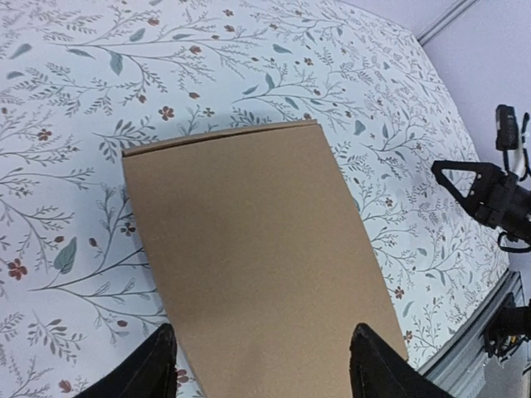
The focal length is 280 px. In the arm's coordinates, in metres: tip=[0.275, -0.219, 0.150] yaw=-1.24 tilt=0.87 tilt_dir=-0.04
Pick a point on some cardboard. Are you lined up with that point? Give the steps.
Cardboard: at (266, 269)
Spot straight below the gripper: (206, 319)
Error right in the image ≈ 0.042 m
Error up in the image ≈ 0.036 m
Image right, in the arm's axes = (cos(yaw), sin(yaw)) = (cos(-1.24), sin(-1.24)) = (0.325, -0.946)
Image up, in the arm's axes = (-sin(yaw), cos(yaw)) = (0.946, 0.325)
Move = error right × image right + error up × image up = 0.042 × (0.325, -0.946) + 0.036 × (0.946, 0.325) = (0.048, -0.028) m
Target = tip + move = (0.275, -0.219) + (0.048, -0.028) = (0.323, -0.247) m
Distance to move = √(0.048² + (-0.028)²) = 0.056 m
Lined up (within 0.02 m)? 0.056 ≥ 0.02, so no
